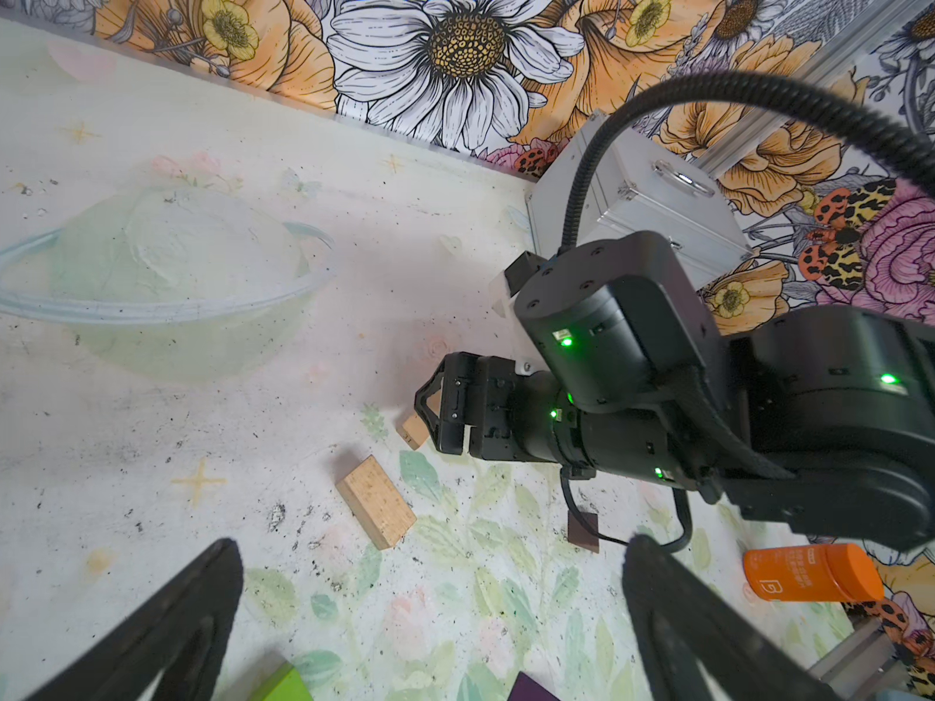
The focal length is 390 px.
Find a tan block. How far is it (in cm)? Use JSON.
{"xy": [369, 492], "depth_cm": 30.2}
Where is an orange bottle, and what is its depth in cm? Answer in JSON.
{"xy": [806, 573], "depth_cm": 43.9}
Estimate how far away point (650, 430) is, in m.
0.19
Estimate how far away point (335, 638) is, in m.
0.28
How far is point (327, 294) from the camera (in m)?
0.40
